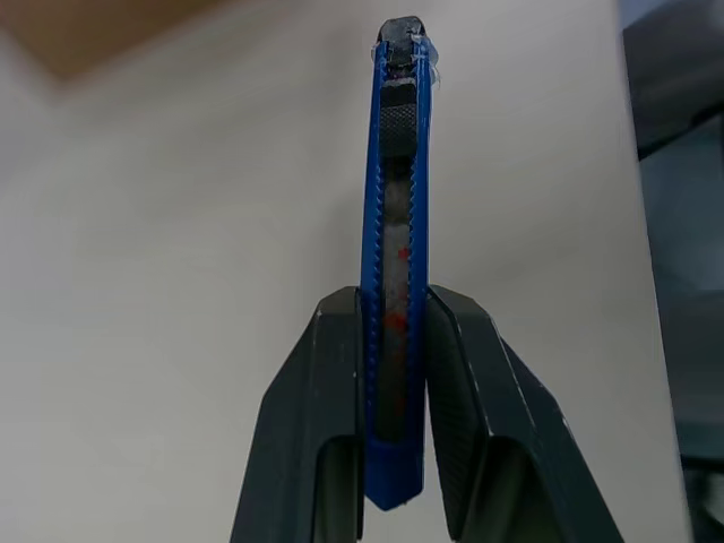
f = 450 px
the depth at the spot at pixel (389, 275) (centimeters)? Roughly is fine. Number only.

9

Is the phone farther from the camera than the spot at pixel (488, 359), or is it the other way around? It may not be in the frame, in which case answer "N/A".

N/A

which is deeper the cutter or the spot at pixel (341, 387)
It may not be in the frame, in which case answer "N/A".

cutter

